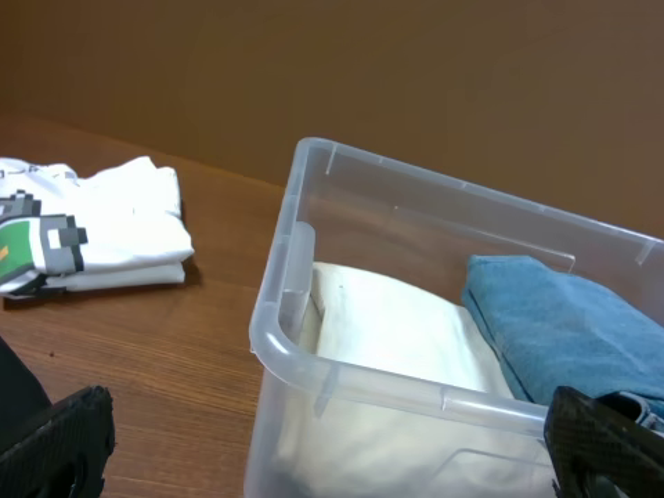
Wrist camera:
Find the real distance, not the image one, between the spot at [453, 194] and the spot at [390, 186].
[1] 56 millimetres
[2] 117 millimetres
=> 1
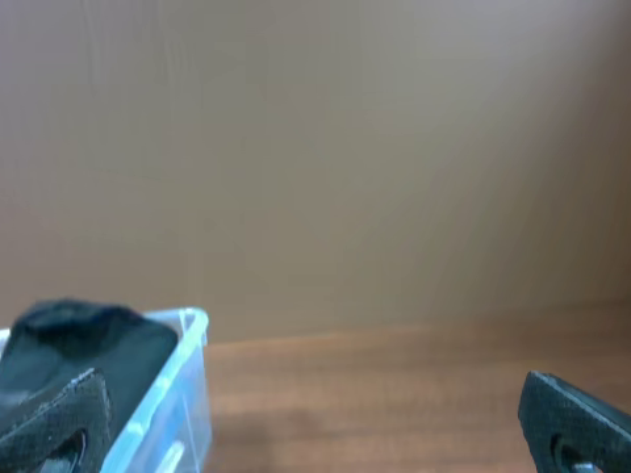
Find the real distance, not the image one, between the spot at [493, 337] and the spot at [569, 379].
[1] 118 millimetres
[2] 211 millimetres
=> 1
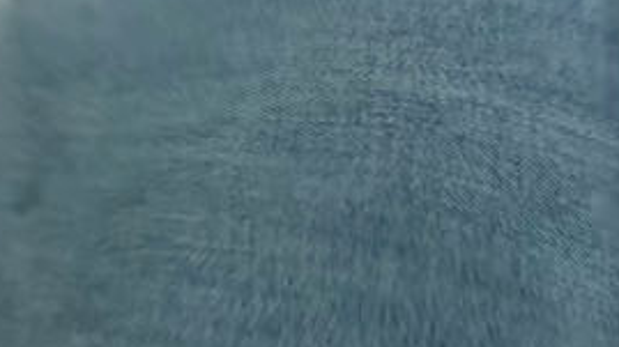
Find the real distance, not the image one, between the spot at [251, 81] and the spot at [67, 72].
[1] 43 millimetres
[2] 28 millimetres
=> 1
